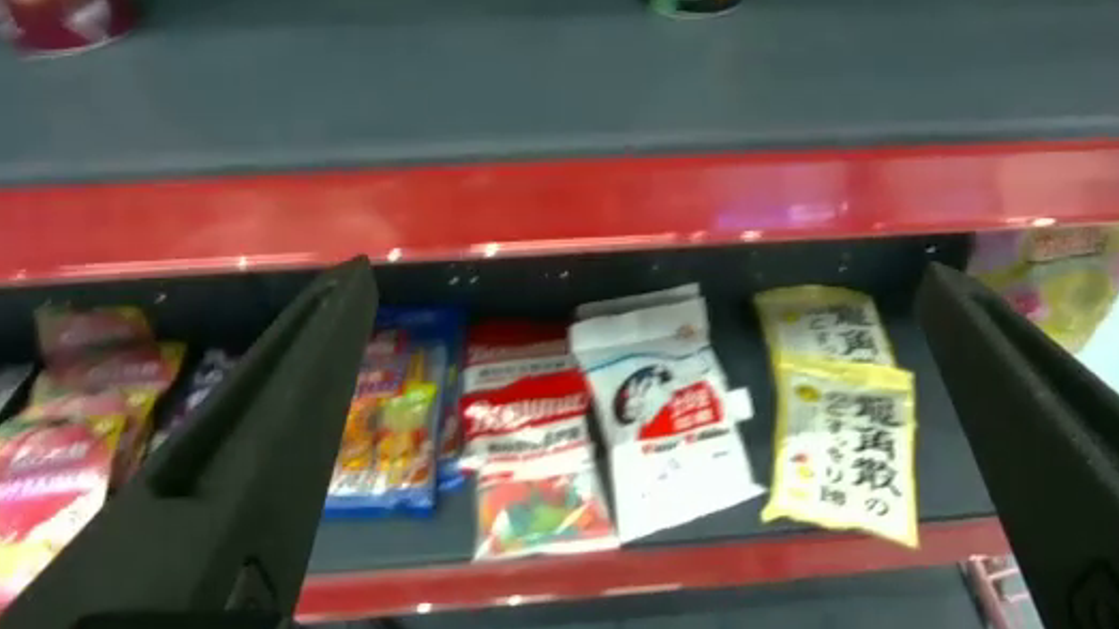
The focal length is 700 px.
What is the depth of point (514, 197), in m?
0.31
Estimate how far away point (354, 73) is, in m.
0.37
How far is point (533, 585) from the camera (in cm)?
62.0
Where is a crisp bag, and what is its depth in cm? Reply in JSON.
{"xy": [645, 349], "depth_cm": 69.7}
